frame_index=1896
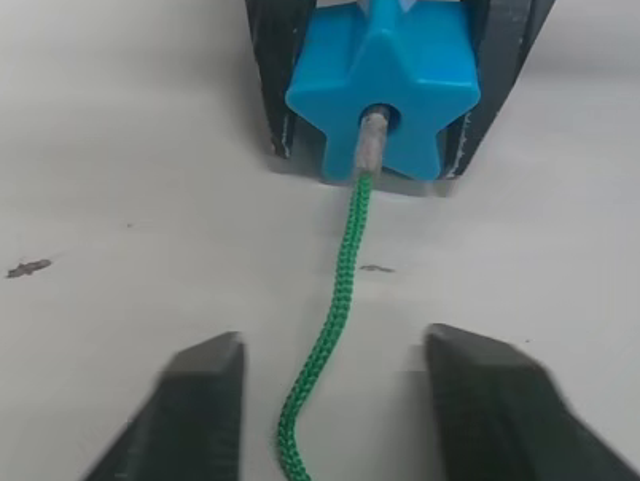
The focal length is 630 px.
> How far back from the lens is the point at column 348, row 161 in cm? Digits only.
12.4
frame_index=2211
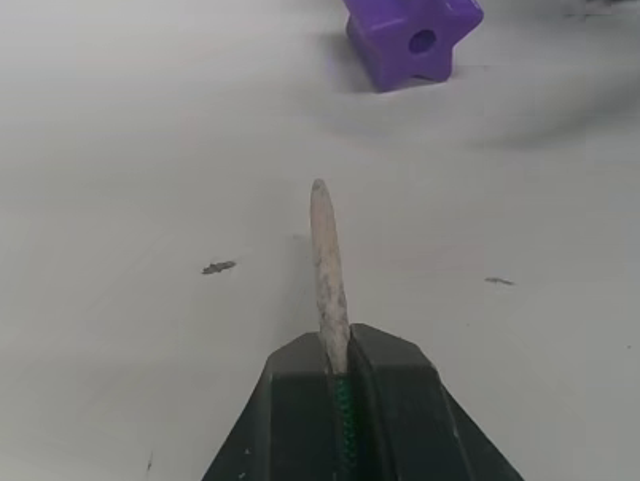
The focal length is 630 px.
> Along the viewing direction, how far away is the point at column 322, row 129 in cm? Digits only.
17.0
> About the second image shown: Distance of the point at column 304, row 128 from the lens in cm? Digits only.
17.0
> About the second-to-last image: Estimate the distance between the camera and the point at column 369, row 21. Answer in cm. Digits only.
10.7
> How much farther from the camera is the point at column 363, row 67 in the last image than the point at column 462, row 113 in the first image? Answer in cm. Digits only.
7.4
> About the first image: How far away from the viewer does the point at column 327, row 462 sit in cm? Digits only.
9.3
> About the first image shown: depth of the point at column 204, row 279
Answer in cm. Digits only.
11.2
